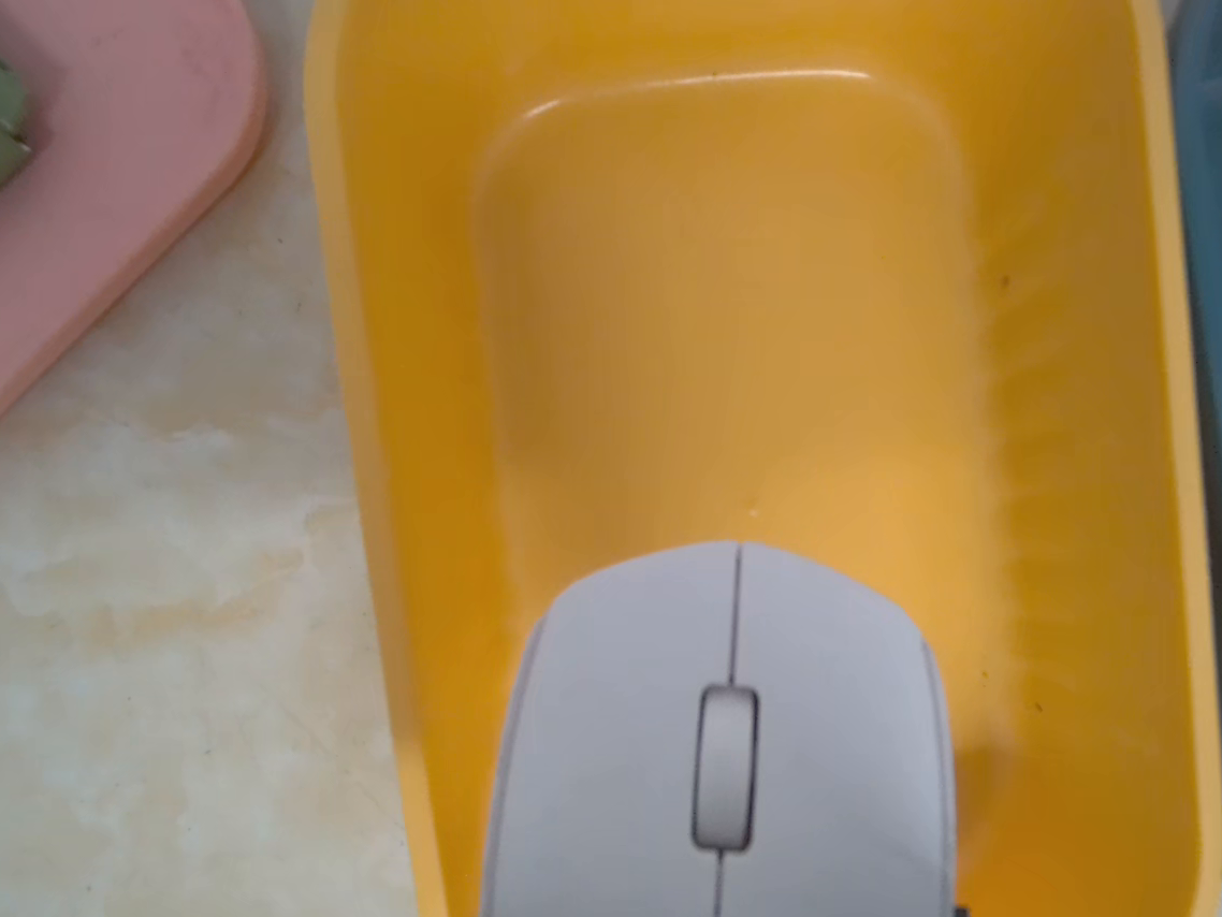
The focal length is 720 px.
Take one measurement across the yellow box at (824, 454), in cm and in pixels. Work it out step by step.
True span ≈ 15.9 cm
Opposite edges: (358, 489), (1196, 427)
Apparent span = sqrt((1196 - 358)^2 + (489 - 427)^2) = 840 px
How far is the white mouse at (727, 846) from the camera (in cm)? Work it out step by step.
True span ≈ 5.3 cm
Opposite edges: (488, 846), (954, 846)
Apparent span = 954 - 488 = 466 px
Distance = focal length * true span / apparent span = 720 * 5.3 / 466 = 8.2 cm
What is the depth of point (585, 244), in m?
0.188
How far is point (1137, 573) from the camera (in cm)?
15.0
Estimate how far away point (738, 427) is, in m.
0.194
